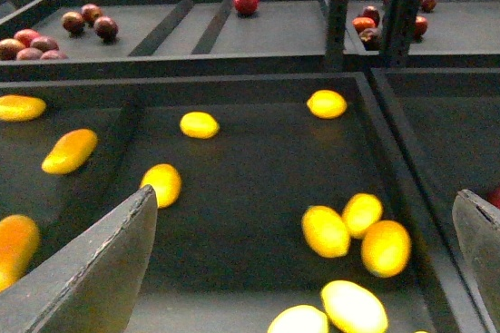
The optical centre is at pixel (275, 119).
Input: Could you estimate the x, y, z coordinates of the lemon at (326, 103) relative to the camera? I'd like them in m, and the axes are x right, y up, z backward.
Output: (0.122, 0.038, -0.866)
